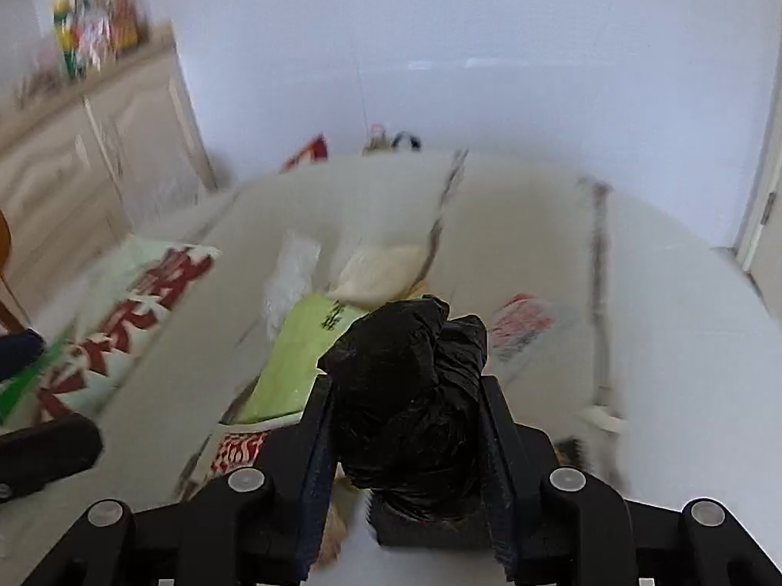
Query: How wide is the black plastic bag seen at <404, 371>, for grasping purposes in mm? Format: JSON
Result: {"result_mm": 33}
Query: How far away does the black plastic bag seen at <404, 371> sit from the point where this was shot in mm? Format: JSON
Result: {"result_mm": 104}
